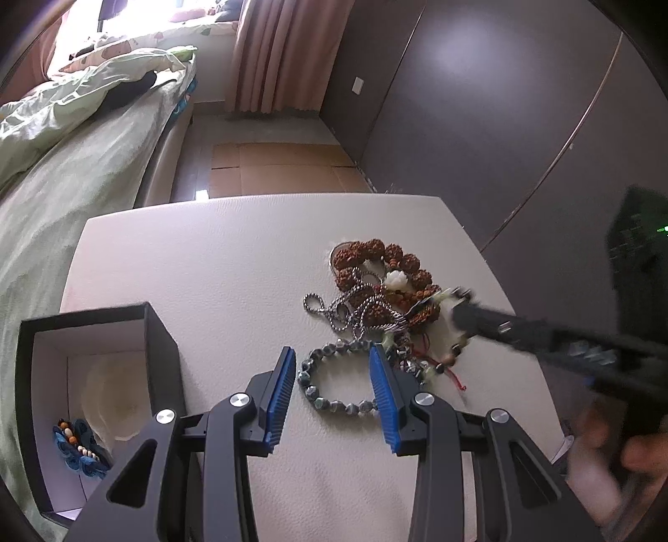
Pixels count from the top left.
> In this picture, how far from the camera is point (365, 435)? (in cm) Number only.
14.6
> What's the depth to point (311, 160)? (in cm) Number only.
111.9
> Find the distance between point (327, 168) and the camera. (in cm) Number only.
110.5
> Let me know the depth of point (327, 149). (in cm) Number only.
122.1
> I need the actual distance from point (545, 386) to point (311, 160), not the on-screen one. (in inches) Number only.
47.8
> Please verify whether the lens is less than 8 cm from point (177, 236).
No
